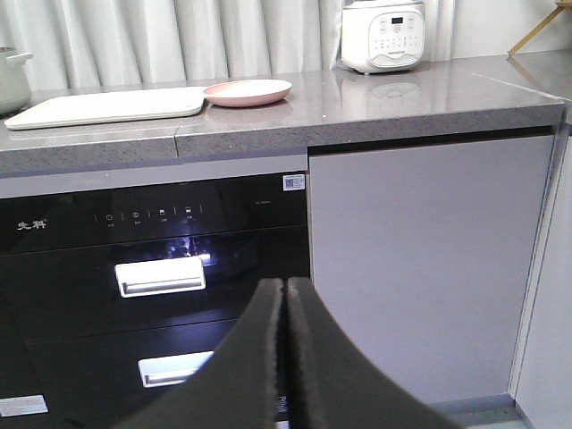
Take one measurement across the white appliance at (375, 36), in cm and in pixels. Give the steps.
Actual size ~ 21.4 cm
Opposite edges: (341, 36), (424, 36)
Size in pixels = 424 - 341 = 83 px
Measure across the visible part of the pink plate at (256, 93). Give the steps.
Actual size ~ 18.9 cm
Opposite edges: (204, 93), (288, 93)
Size in pixels = 288 - 204 = 84 px
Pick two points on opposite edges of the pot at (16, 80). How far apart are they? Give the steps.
Actual size ~ 12.0 cm
Opposite edges: (16, 53), (16, 109)
Size in pixels = 109 - 53 = 56 px
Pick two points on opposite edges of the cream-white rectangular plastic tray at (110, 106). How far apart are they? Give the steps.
Actual size ~ 37.7 cm
Opposite edges: (17, 114), (202, 99)
Size in pixels = sqrt((202 - 17)**2 + (114 - 99)**2) = 186 px
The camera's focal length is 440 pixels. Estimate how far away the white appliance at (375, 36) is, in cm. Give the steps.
Distance = focal length * actual size / size in pixels = 440 * 21.4 / 83 = 113.4 cm
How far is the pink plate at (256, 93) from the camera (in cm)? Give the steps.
Distance = focal length * actual size / size in pixels = 440 * 18.9 / 84 = 99.0 cm
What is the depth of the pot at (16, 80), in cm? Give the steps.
Distance = focal length * actual size / size in pixels = 440 * 12.0 / 56 = 94.3 cm
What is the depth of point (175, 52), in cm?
129.6
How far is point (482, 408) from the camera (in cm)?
112.3
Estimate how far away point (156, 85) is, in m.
1.277
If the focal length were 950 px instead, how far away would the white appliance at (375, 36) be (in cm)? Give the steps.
Distance = focal length * actual size / size in pixels = 950 * 21.4 / 83 = 244.9 cm
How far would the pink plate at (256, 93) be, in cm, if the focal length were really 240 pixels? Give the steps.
Distance = focal length * actual size / size in pixels = 240 * 18.9 / 84 = 54.0 cm
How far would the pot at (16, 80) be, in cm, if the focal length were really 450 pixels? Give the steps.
Distance = focal length * actual size / size in pixels = 450 * 12.0 / 56 = 96.4 cm
